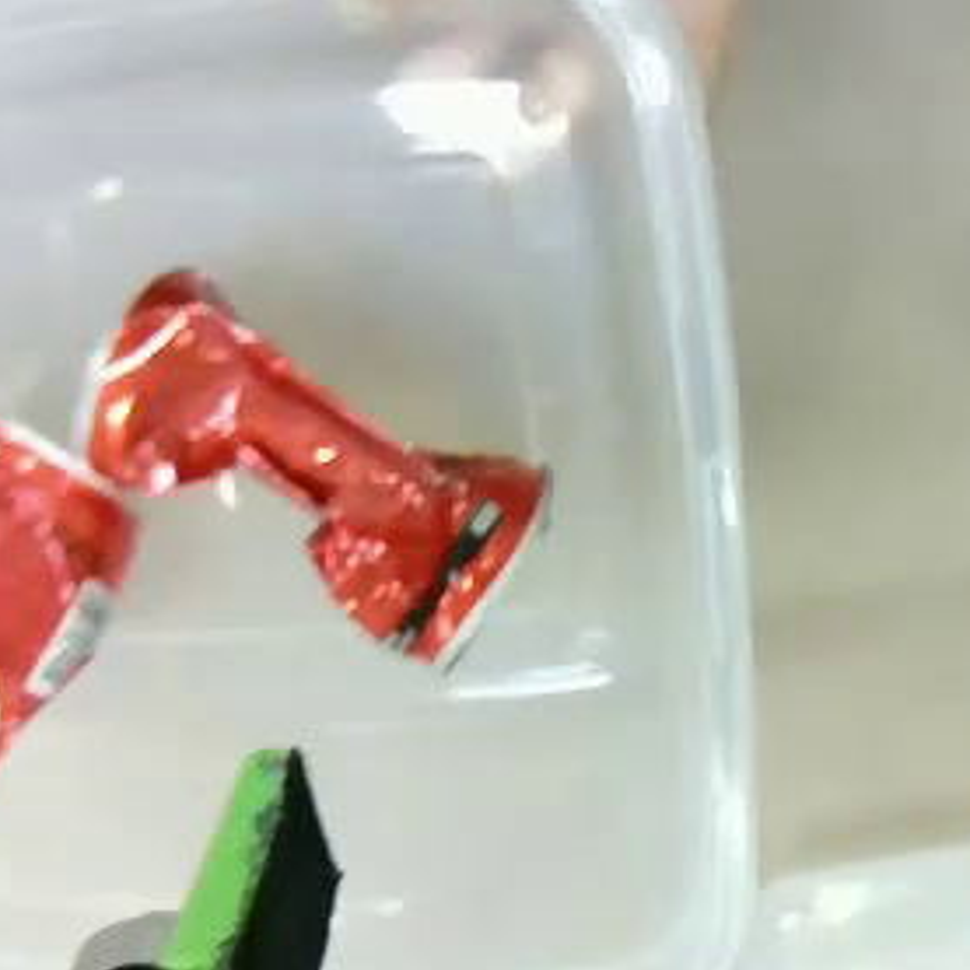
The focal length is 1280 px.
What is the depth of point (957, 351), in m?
0.373
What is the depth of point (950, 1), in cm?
34.6
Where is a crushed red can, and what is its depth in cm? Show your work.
Position in the image: (194, 397)
Edge pixels: (107, 354), (503, 578)
Size in pixels = sqrt((503 - 107)**2 + (578 - 354)**2) = 455 px
True size ~ 9.3 cm
Distance = focal length * true size / size in pixels = 1280 * 9.3 / 455 = 26.2 cm
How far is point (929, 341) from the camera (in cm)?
37.3
